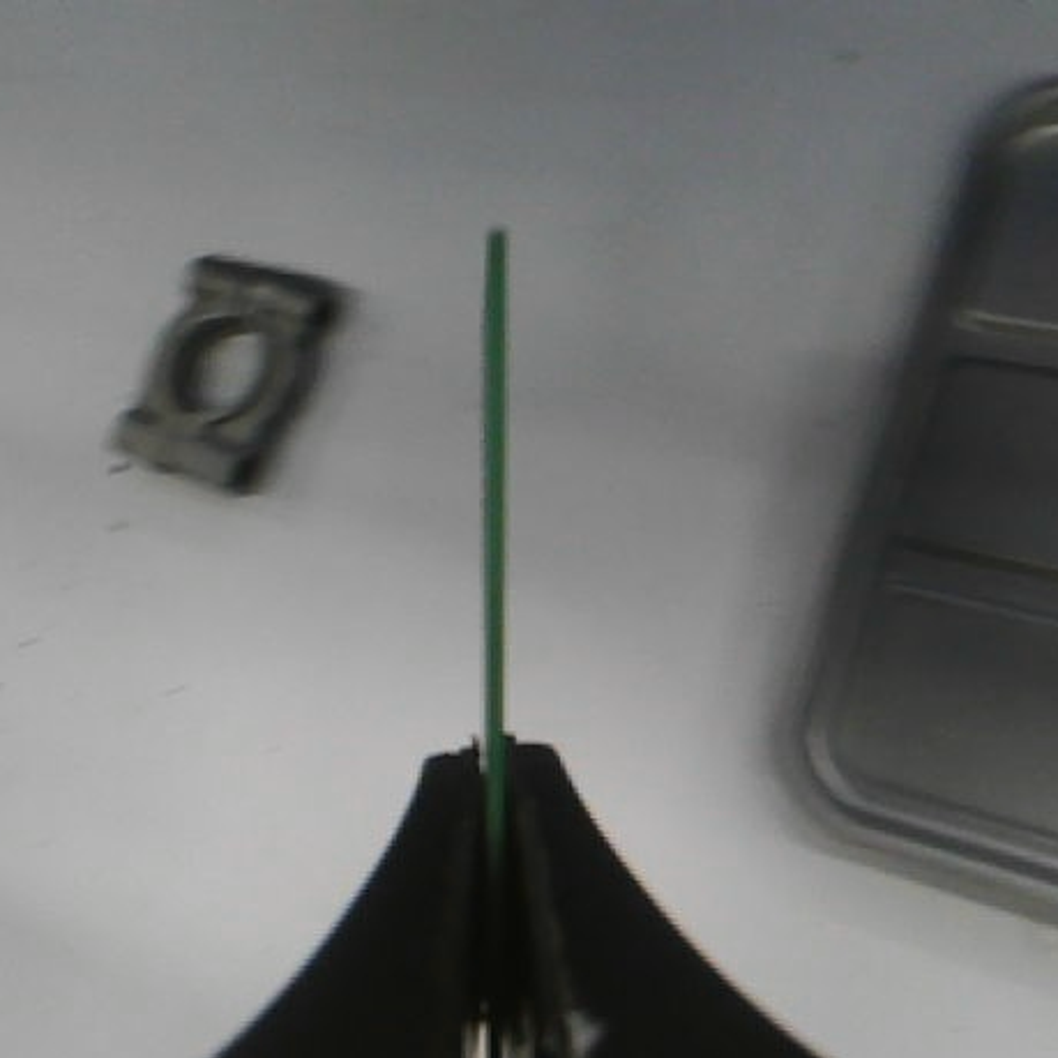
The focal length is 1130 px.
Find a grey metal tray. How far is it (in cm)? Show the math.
Pixel: (1015, 708)
Edges: (1010, 104), (1010, 872)
Size in pixels = 872 − 104 = 768 px
Real size ≈ 14.4 cm
Distance from the camera = focal length × real size / size in pixels = 1130 × 14.4 / 768 = 21.2 cm
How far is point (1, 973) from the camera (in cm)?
27.3
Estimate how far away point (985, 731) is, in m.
0.21
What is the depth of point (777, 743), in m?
0.22
